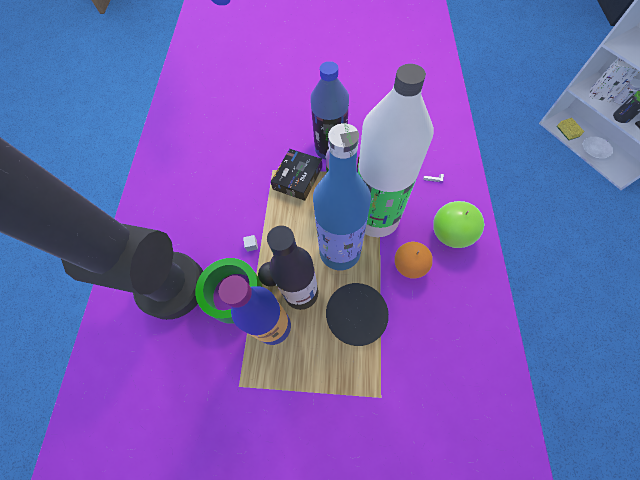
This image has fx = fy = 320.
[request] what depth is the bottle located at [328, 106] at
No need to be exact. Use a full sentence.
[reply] The bottle located at [328, 106] has a depth from the camera of 22 inches.
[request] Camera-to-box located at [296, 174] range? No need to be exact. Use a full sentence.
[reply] The scene depth at the box located at [296, 174] is 25 inches.
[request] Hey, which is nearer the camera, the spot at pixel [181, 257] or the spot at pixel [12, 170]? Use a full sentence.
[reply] In the depth comparison of the spot at pixel [181, 257] and the spot at pixel [12, 170], the closer one is the spot at pixel [12, 170].
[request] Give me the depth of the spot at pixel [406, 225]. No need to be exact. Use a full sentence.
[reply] The spot at pixel [406, 225] is at a depth of 24 inches.
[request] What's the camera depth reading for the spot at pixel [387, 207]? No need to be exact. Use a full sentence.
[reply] The scene depth at the spot at pixel [387, 207] is 20 inches.
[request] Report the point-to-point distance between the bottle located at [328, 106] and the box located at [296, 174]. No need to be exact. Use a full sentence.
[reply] Measured in 3D, the distance from the bottle located at [328, 106] to the box located at [296, 174] is 6 inches.
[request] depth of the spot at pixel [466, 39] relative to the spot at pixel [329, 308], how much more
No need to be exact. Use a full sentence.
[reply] The spot at pixel [466, 39] sits deeper in the scene than the spot at pixel [329, 308], by 60 inches.
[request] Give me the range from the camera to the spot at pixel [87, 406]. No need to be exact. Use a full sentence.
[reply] From the viewpoint of this photo, the spot at pixel [87, 406] is 20 inches away.
